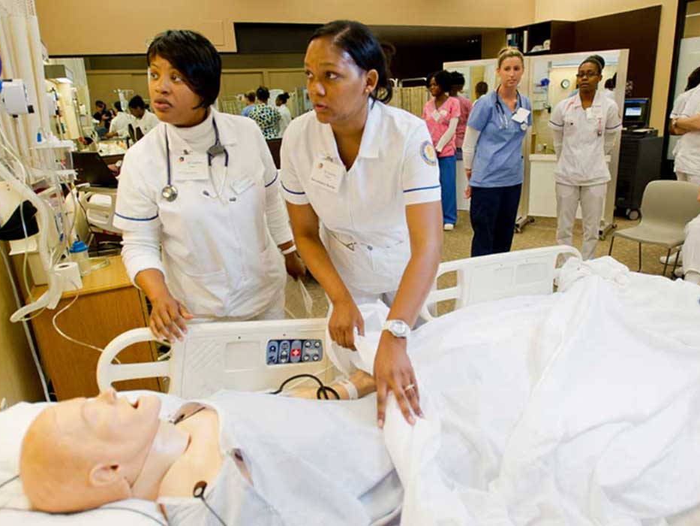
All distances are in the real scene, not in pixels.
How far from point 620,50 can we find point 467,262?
3.79 metres

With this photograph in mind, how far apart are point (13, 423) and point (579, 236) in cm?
476

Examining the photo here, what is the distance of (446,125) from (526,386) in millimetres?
4272

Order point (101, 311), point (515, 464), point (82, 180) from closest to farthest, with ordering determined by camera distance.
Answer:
point (515, 464) → point (101, 311) → point (82, 180)

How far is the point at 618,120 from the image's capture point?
381cm

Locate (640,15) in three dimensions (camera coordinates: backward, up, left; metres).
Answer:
(-5.60, 2.76, -3.25)

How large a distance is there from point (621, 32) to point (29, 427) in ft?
22.5

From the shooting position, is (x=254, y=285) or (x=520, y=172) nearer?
(x=254, y=285)

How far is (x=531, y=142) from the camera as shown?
532 centimetres

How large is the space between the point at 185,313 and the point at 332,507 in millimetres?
672

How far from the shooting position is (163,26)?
17.7 feet

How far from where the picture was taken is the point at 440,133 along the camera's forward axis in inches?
206

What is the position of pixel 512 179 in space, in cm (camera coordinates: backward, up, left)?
(-357, 59, -116)

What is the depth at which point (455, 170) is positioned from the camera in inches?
216

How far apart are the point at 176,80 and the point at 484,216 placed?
8.71ft

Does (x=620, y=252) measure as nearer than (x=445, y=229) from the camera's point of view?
Yes

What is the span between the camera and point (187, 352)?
1506mm

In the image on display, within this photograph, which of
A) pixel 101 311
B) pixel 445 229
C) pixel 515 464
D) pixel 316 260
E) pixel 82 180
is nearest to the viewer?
pixel 515 464

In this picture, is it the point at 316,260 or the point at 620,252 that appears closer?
the point at 316,260

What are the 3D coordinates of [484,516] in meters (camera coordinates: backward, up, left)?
(-1.04, -0.52, -0.28)

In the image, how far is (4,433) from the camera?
1.10 m

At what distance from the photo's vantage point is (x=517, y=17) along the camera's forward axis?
7.04 meters

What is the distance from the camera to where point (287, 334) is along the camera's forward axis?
1.54 m
